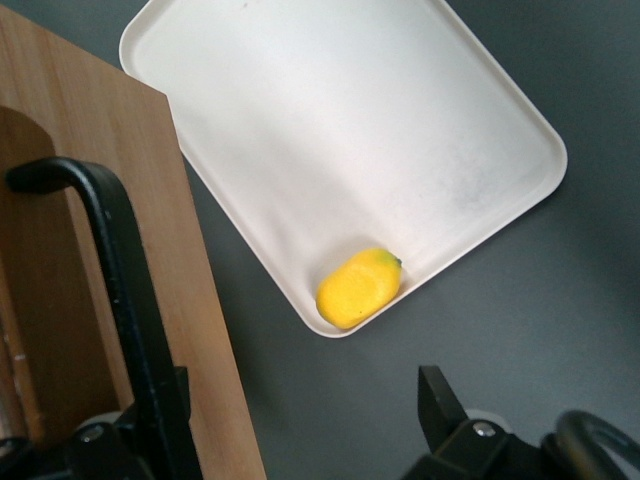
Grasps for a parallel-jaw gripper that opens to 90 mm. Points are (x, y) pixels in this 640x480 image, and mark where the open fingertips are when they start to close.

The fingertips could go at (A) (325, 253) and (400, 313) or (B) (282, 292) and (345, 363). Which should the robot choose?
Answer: A

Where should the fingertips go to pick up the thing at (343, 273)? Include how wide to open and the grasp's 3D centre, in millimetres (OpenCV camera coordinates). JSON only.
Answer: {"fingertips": [[336, 253], [386, 316]], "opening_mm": 71, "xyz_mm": [32, 39, 343]}

